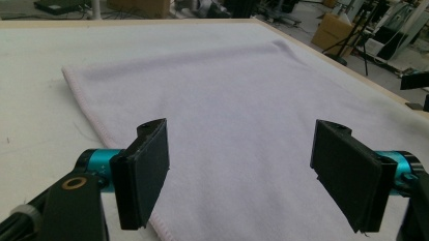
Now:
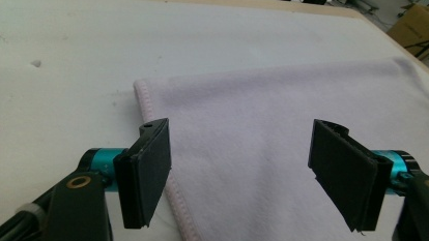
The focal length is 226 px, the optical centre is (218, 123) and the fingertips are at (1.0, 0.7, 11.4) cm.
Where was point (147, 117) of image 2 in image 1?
[79, 98]
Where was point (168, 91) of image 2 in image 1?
[90, 74]
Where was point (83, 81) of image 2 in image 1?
[23, 76]
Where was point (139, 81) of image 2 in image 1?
[66, 67]
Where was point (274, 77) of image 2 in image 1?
[171, 59]
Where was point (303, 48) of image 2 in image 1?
[202, 44]
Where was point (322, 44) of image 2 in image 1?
[219, 41]
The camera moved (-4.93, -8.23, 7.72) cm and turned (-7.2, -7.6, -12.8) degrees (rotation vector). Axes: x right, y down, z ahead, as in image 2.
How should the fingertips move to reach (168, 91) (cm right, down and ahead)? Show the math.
In image 1: (90, 74)
Lens distortion: small
Corrected for the turn = (90, 74) rotated by (7.2, 7.6, 12.8) degrees = (139, 24)
Parallax in y = 24 - 91 = -67 px
Pixels from centre = 24 - 123 = -99 px
Depth = (focal length * move down - pixels from centre * move ahead) / parallax = (226 * (-8.23) - (-99) * 7.72) / (-67) = (-1859.98 - (-764.28)) / (-67) = -1095.7 / (-67) = 16.4 cm
Right of the camera = (x - centre x) * depth / focal length = (168 - 218) * 16.4 / 226 = -3.6 cm
Down from the camera = (y - centre y) * depth / focal length = (91 - 123) * 16.4 / 226 = -2.3 cm
From the fingertips = (right, down, depth) - fingertips = (-3.6, -2.3, 16.4) - (1.0, 0.7, 11.4) = (-4.6, -3.0, 5.0) cm
Between the fingers? no
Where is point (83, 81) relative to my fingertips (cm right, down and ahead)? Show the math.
In image 1: (23, 76)
Lens distortion: small
Corrected for the turn = (23, 76) rotated by (7.2, 7.6, 12.8) degrees = (80, 14)
Parallax in y = 14 - 81 = -67 px
Pixels from centre = 14 - 123 = -109 px
Depth = (focal length * move down - pixels from centre * move ahead) / parallax = (226 * (-8.23) - (-109) * 7.72) / (-67) = (-1859.98 - (-841.48)) / (-67) = -1018.5 / (-67) = 15.2 cm
Right of the camera = (x - centre x) * depth / focal length = (83 - 218) * 15.2 / 226 = -9.1 cm
Down from the camera = (y - centre y) * depth / focal length = (81 - 123) * 15.2 / 226 = -2.8 cm
From the fingertips = (right, down, depth) - fingertips = (-9.1, -2.8, 15.2) - (1.0, 0.7, 11.4) = (-10.1, -3.5, 3.8) cm
Between the fingers? no
